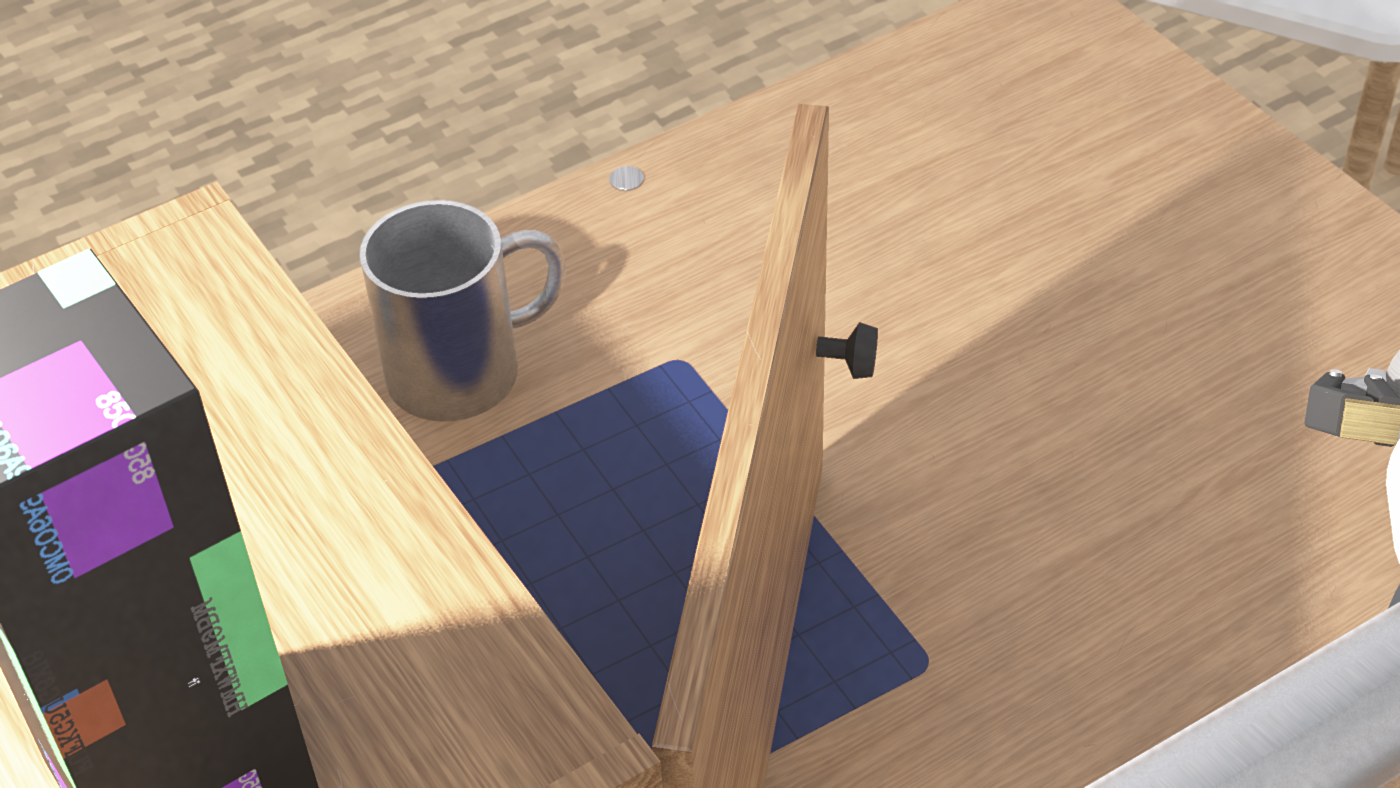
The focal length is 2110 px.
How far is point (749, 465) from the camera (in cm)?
80.6
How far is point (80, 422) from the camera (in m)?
0.56
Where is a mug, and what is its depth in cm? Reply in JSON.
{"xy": [459, 326], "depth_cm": 111.8}
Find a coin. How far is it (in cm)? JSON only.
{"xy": [626, 178], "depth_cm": 129.8}
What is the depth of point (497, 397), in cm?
117.3
